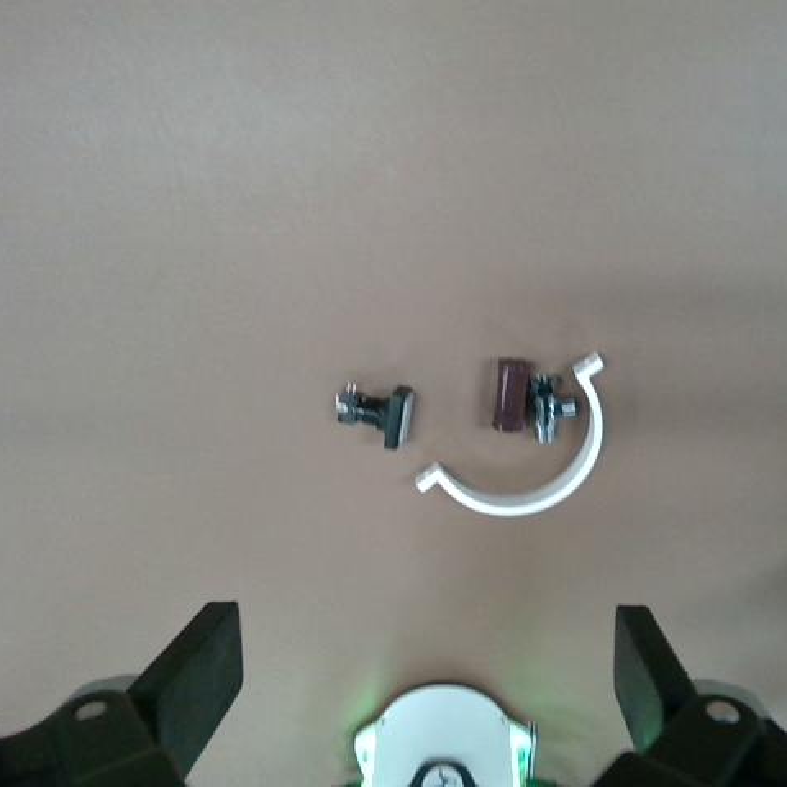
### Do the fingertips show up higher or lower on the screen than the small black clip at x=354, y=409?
lower

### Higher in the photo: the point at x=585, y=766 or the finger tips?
the finger tips

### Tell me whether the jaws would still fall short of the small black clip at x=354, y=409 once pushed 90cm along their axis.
no

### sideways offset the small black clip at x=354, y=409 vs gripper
8.8cm to the left

